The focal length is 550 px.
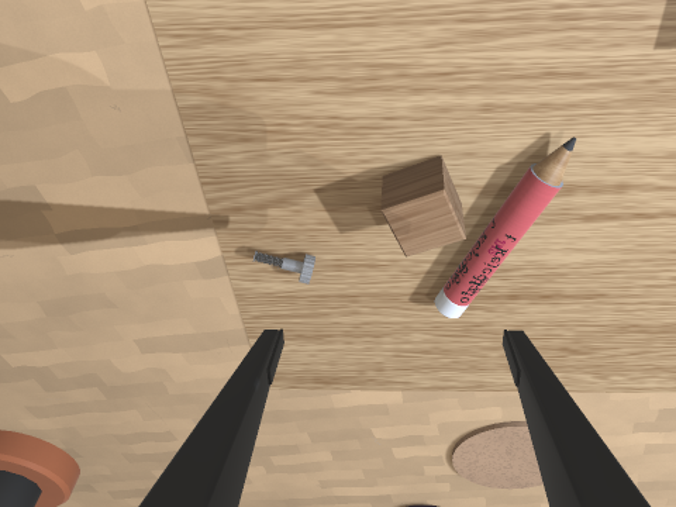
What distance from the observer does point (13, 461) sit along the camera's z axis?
1.366 feet

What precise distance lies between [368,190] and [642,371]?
0.672ft

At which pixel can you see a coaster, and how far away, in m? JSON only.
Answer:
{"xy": [497, 457], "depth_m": 0.390}

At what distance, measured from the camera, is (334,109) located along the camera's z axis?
0.23 metres

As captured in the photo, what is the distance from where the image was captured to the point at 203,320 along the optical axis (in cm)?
32.5

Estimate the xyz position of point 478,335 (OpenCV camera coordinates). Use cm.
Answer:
(8.0, 4.7, 31.2)

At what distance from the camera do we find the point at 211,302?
12.37 inches

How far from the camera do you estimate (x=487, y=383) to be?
1.117 ft

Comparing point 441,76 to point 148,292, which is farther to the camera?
point 148,292

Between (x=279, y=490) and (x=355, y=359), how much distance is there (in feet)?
0.62

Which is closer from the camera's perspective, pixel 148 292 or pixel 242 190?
pixel 242 190

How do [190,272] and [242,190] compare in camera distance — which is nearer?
[242,190]

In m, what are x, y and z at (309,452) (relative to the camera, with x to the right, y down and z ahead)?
(-0.021, 0.148, 0.415)

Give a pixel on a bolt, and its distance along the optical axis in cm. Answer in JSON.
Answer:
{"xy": [290, 265], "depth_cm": 27.6}

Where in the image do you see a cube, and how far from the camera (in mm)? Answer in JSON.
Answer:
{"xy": [423, 207], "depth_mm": 223}

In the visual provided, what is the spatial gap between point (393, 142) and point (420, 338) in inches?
5.07

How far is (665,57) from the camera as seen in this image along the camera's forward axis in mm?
201

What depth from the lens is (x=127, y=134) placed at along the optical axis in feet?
0.81

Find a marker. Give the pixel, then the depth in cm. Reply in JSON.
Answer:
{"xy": [504, 231], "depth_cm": 24.3}

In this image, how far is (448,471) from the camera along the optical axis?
1.367 ft

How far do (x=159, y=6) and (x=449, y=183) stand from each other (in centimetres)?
13.2
